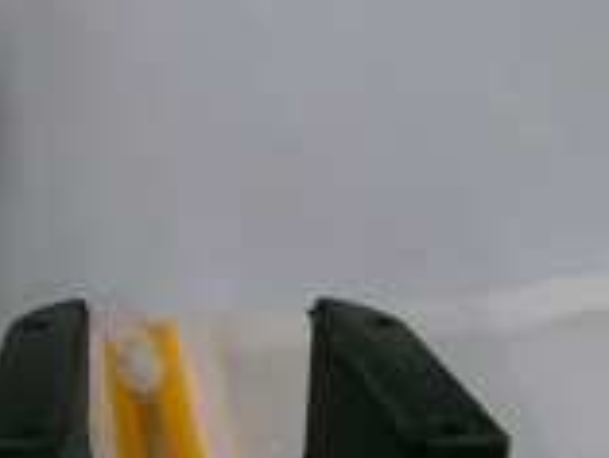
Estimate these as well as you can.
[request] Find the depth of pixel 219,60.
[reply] 23 centimeters
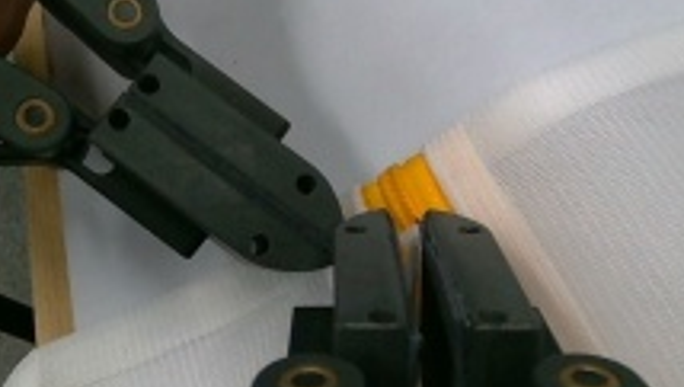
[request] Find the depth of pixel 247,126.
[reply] 10 centimeters
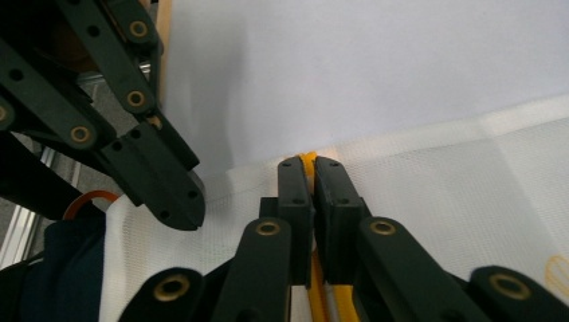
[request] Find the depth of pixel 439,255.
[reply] 10 centimeters
